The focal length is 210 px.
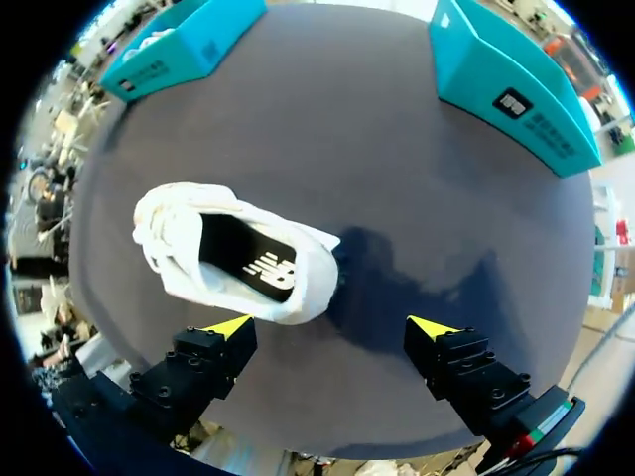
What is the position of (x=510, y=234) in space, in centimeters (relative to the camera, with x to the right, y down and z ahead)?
(27.2, -1.4, 23.1)

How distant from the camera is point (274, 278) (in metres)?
0.198

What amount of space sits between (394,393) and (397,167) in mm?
306

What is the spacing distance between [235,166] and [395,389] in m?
0.374

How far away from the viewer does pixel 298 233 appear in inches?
5.82

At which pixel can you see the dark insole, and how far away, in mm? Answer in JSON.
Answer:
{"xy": [249, 260], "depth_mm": 200}

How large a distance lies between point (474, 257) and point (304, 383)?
0.934 ft

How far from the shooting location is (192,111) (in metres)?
0.245

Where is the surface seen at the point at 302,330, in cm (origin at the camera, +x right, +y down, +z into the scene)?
(-3.5, 10.5, 23.6)

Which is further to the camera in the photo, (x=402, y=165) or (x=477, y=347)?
(x=402, y=165)

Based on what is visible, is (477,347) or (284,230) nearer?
(477,347)

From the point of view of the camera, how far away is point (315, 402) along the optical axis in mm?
234

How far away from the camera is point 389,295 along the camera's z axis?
0.770ft

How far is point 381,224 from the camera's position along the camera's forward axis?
236 mm

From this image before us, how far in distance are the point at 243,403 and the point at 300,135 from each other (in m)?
0.402

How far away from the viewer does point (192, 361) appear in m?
0.060

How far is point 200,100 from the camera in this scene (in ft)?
0.804

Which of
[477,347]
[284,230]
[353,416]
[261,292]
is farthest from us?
[353,416]
